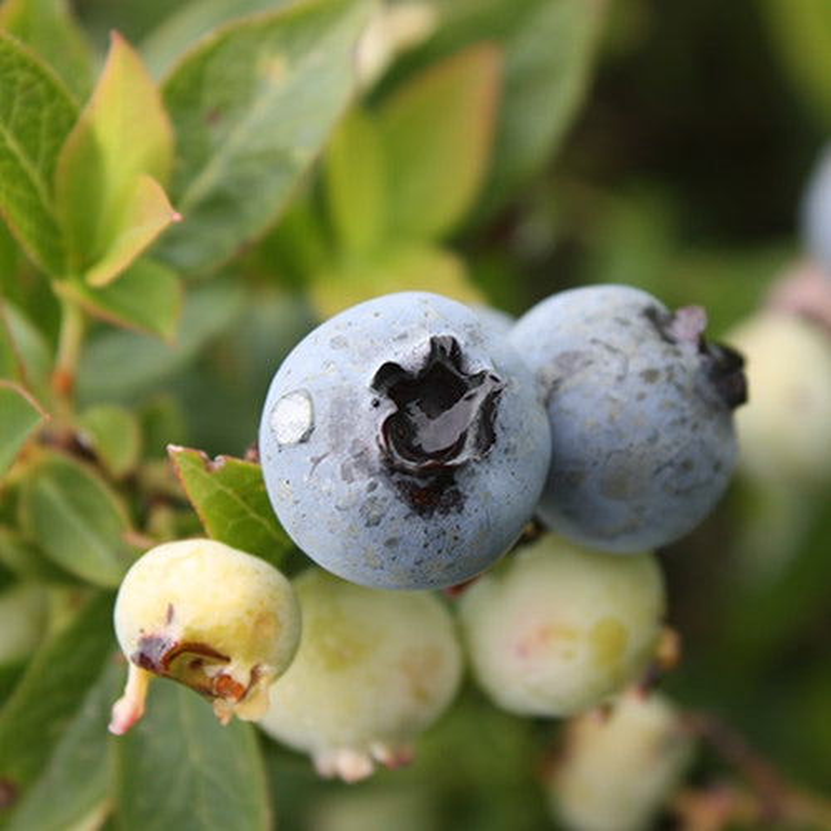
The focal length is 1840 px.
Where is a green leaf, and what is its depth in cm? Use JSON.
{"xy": [117, 172], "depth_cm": 11.1}
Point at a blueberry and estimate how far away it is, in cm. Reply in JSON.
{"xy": [403, 442], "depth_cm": 8.6}
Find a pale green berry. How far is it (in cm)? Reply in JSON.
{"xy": [364, 675], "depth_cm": 10.3}
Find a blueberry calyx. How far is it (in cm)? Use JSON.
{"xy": [437, 411], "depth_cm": 8.8}
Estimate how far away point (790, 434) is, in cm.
14.9
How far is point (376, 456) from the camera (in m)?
0.086
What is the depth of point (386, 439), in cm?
8.6
